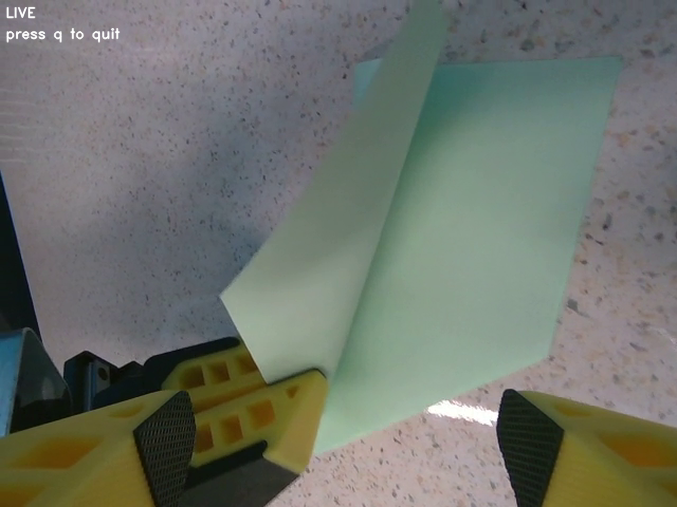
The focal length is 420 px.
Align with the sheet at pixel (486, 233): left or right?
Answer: Right
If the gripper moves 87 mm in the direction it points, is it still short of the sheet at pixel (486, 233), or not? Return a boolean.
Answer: False
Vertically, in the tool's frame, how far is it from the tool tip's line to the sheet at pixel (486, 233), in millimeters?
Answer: Up 14 mm
